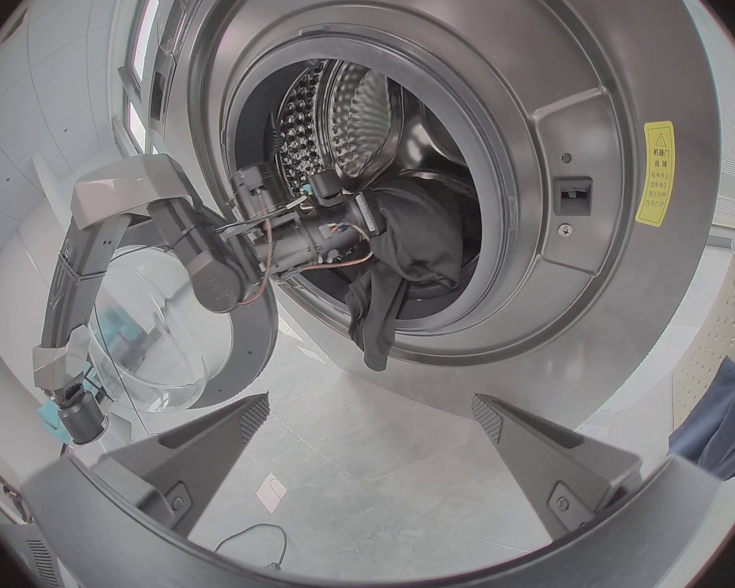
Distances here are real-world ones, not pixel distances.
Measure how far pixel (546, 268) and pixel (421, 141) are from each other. 336 millimeters
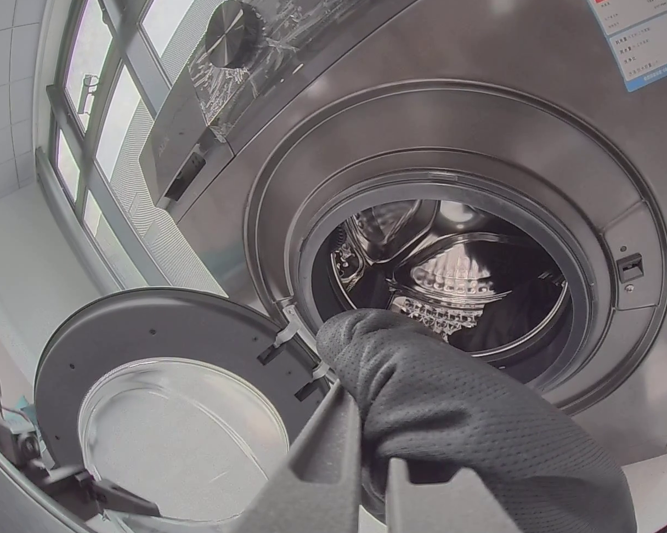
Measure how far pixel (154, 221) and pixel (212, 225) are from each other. 2041 millimeters
